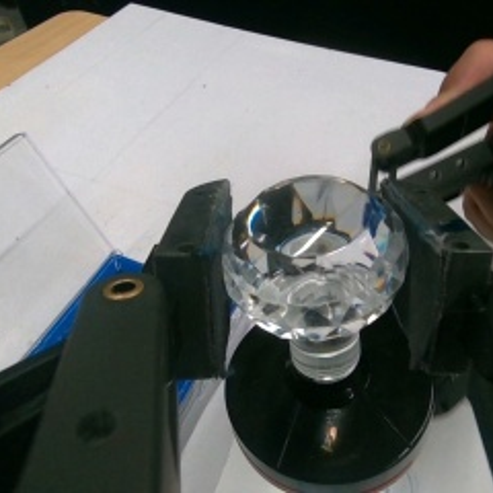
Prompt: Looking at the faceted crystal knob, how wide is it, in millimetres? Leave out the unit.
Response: 37

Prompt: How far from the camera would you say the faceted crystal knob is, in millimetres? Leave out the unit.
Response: 95

